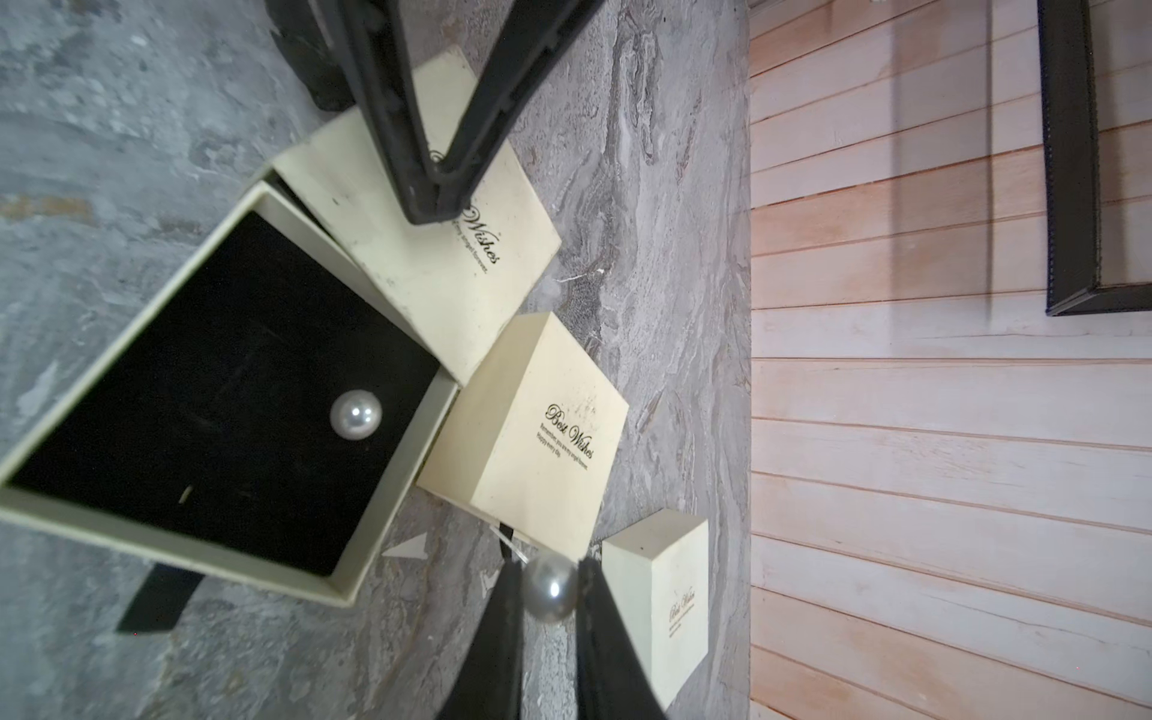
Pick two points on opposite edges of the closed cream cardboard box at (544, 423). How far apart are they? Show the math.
Physical size ≈ 7.9 cm
Opposite edges: (497, 522), (581, 348)
Size in pixels = √((581 - 497)² + (522 - 348)²) = 193 px
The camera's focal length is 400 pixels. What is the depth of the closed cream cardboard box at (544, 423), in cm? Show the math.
Depth = focal length × physical size / size in pixels = 400 × 7.9 / 193 = 16.4 cm
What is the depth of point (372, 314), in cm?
12.9
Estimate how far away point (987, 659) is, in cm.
40.5
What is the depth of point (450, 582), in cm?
17.3
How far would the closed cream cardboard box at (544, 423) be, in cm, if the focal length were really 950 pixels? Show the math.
Depth = focal length × physical size / size in pixels = 950 × 7.9 / 193 = 38.9 cm
